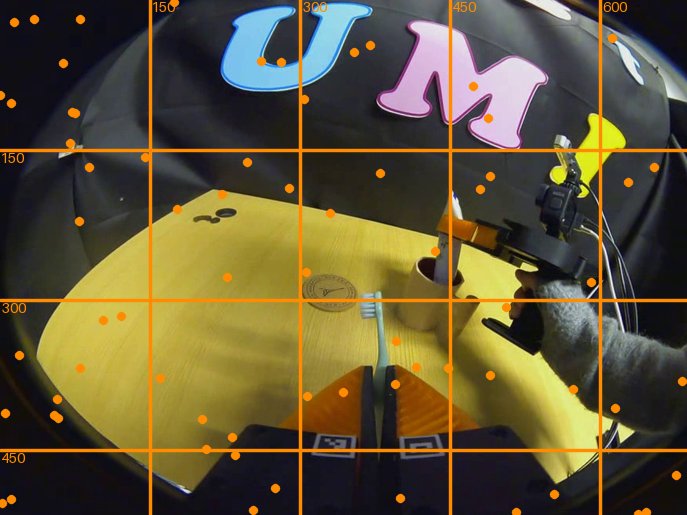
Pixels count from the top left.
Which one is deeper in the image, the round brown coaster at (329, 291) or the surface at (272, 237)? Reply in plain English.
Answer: The surface at (272, 237), it's more distant.
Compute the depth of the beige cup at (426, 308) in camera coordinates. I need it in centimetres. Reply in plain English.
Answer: 32.7 centimetres from the camera.
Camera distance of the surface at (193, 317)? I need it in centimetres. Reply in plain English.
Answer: About 30.2 centimetres from the camera.
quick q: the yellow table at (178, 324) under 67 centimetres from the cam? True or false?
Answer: true
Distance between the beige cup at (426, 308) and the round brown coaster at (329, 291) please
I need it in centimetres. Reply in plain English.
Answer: Roughly 15.9 centimetres.
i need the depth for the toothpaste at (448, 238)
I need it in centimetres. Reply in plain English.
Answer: Somewhere near 29.9 centimetres.
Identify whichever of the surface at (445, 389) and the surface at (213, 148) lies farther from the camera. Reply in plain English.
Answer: The surface at (213, 148) is more distant.
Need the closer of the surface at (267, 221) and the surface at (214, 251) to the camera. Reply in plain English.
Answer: The surface at (214, 251), I think.
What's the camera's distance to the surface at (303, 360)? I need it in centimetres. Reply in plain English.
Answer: About 28.4 centimetres from the camera.
